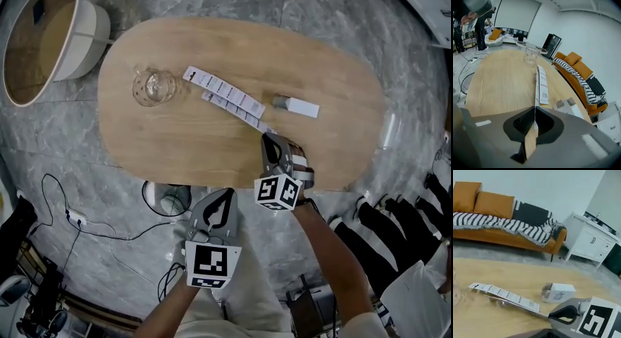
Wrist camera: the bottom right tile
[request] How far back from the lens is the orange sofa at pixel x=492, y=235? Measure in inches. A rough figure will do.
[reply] 47 in.
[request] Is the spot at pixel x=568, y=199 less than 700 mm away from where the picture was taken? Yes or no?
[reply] No.
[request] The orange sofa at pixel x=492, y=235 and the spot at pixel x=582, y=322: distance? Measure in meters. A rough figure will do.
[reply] 1.26 m.
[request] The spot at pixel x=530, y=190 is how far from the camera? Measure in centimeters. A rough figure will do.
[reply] 163 cm.
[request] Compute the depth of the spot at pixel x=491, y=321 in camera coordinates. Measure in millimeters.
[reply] 233 mm.
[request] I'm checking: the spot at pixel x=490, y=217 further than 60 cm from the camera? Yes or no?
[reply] Yes.
